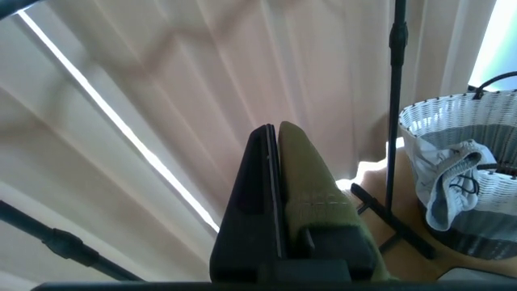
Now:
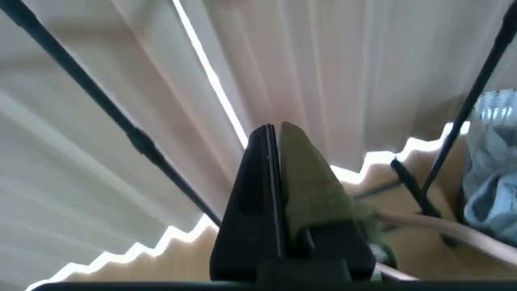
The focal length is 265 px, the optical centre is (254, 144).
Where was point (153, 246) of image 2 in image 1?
out of view
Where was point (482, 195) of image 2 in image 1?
[436, 200]
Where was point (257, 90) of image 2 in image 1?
[197, 153]
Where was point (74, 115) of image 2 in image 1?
out of view
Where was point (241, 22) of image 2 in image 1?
[163, 92]
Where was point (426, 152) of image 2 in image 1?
[377, 171]
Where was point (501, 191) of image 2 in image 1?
[449, 193]
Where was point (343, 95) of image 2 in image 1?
hidden
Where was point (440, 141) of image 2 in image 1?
[386, 159]
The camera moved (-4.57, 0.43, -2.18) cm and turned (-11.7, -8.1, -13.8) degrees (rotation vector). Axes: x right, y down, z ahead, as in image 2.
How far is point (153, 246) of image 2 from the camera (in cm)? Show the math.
Match in image 1: out of view, so can't triangulate
Estimated depth ≈ 128.5 cm
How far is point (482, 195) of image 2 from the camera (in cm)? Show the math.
Match in image 1: (436, 200)
Lens distortion: small
Corrected for the turn = (436, 200) rotated by (11.7, 8.1, 13.8) degrees = (474, 198)
Disparity in x = 474 - 482 = -8 px, too small to triangulate
Estimated depth ≈ 65.3 cm
